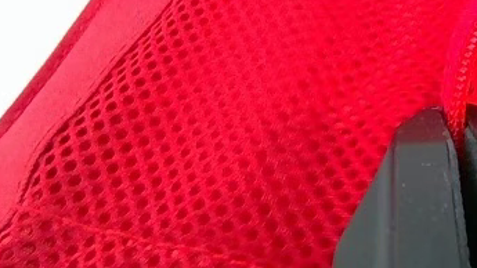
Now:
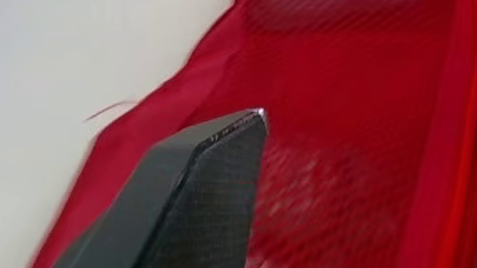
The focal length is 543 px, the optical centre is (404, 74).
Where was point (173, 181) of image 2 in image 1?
on the gripper
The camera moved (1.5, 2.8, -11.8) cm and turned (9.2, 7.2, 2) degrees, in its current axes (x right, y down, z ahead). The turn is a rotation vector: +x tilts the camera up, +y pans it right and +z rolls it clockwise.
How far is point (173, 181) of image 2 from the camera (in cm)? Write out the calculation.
In image 1: it moves with the camera, so can't triangulate
Estimated depth ~ 6.9 cm
